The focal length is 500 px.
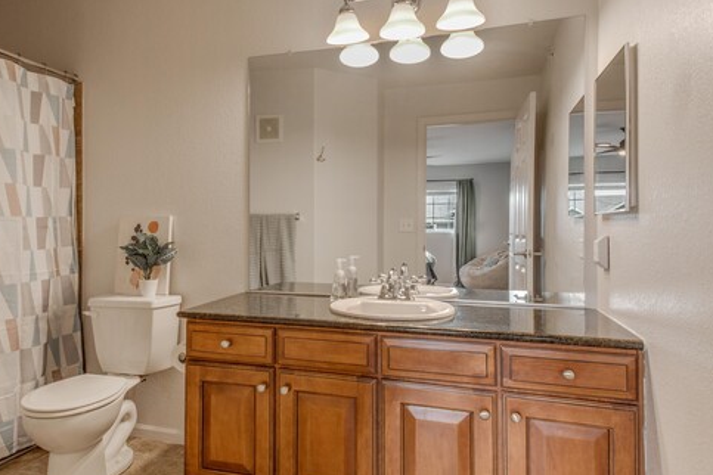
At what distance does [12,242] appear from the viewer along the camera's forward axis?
237 cm

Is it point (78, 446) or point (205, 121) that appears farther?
point (205, 121)

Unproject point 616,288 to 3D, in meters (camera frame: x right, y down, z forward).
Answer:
(0.91, 0.18, 1.78)

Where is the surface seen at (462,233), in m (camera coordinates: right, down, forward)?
(0.47, -0.02, 2.23)

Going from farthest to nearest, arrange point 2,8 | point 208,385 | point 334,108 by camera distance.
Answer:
point 2,8 > point 334,108 > point 208,385

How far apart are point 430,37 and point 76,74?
2003mm

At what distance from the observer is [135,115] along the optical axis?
8.74 ft

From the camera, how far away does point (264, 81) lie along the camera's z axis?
2.46m

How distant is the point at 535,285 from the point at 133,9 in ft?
8.27

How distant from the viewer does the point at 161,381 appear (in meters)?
2.67

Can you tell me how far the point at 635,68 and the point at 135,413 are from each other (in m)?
2.62

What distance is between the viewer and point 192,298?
2613 mm

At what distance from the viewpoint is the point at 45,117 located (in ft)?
8.30

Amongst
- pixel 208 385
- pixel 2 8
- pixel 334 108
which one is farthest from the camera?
pixel 2 8

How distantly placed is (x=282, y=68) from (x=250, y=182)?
23.3 inches

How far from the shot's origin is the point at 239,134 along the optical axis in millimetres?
2502

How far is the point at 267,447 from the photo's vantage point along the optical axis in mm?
1902

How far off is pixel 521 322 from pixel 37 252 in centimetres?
235

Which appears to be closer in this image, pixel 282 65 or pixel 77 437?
pixel 77 437

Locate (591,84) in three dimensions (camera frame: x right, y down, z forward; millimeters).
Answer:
(954, -625, 2034)

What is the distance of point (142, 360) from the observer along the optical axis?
2442mm

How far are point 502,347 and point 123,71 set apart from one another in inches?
95.0
